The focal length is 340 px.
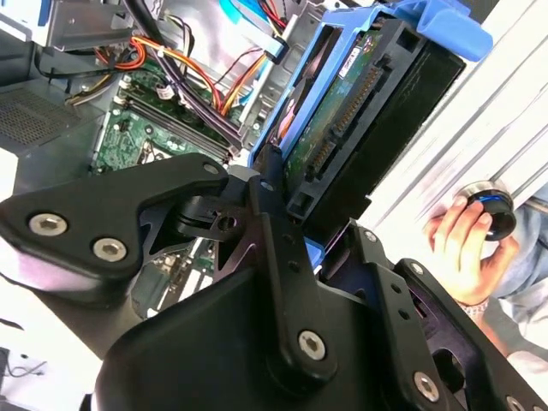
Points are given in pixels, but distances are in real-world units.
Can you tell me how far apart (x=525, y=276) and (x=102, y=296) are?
2.916 ft

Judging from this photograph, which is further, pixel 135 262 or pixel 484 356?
pixel 484 356

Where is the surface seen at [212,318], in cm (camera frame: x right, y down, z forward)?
(-1.2, 2.3, 6.8)

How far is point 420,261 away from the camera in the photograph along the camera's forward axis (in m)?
0.50

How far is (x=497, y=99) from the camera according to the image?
0.39 m

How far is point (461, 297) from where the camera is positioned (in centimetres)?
46.0

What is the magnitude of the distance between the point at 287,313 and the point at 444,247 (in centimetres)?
42.9

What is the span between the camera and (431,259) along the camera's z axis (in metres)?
0.47

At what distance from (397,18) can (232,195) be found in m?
0.07

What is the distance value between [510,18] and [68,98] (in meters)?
0.50

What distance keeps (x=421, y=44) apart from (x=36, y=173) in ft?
1.21

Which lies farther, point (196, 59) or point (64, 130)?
point (196, 59)

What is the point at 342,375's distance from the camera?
0.07 metres

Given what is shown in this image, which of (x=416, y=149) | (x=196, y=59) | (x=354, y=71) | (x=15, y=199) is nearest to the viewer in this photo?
(x=15, y=199)

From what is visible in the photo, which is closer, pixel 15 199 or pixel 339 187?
pixel 15 199

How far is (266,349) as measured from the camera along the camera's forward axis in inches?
2.59

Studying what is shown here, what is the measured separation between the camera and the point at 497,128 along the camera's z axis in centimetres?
40.3

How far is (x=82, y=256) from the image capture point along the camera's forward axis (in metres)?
0.06

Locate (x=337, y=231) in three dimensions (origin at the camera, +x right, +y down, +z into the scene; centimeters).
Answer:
(2.4, 1.1, 12.7)

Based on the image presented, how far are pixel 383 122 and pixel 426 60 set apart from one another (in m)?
0.02

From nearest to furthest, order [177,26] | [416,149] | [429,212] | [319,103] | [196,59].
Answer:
[319,103], [177,26], [196,59], [416,149], [429,212]

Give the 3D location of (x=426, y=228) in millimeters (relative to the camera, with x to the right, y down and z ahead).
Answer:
(213, 34, 468)

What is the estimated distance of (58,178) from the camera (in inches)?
15.39
